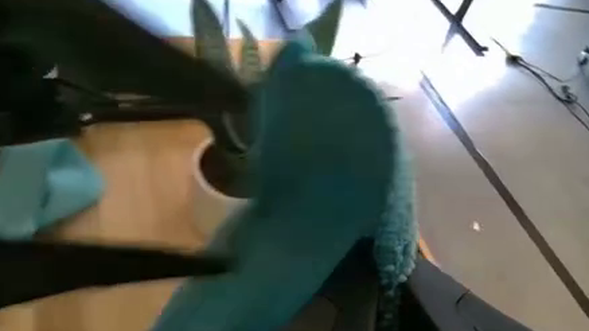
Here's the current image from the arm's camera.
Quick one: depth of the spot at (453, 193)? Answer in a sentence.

The spot at (453, 193) sits about 6.5 ft away.

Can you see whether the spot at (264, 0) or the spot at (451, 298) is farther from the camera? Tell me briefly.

The spot at (264, 0).

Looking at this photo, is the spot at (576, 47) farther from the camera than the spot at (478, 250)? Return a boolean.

true

